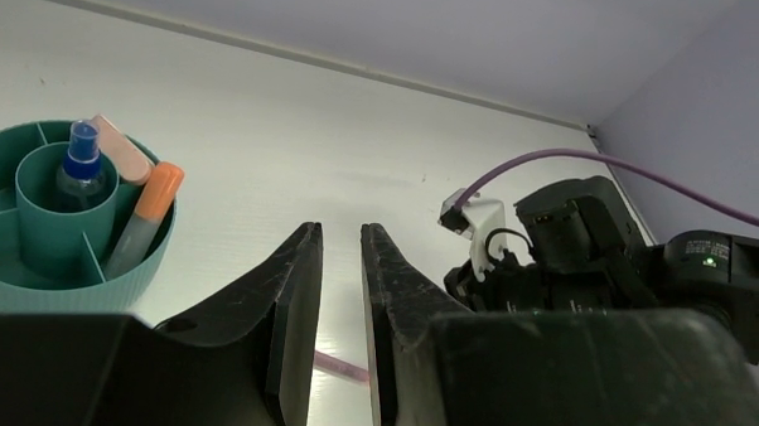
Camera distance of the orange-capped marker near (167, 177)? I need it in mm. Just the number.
369
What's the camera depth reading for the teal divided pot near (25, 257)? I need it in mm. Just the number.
351
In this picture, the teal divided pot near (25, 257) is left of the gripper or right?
left
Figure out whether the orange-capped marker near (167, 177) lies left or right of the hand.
left
